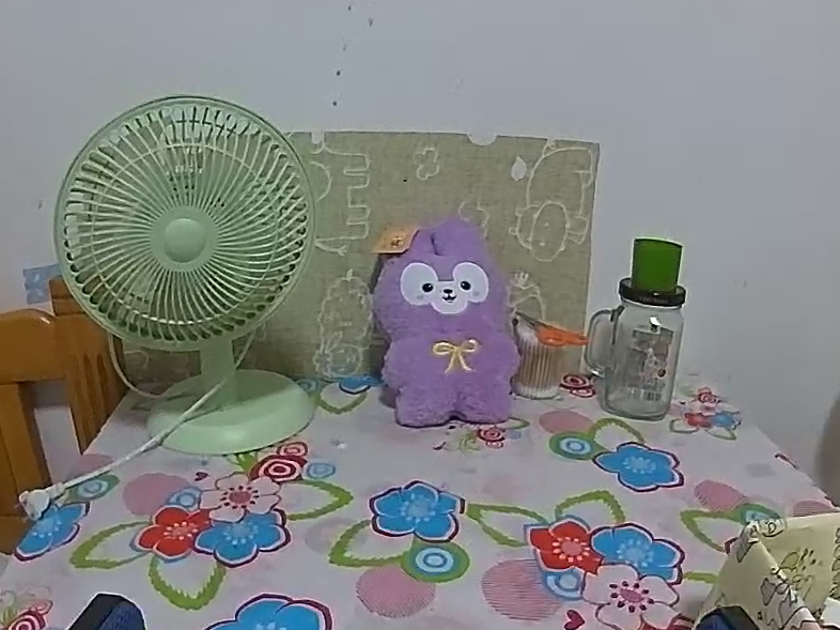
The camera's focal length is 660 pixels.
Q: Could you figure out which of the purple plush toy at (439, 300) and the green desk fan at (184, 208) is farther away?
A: purple plush toy
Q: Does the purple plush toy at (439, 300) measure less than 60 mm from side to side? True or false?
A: false
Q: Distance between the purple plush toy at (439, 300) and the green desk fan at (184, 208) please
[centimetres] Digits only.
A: 27.8
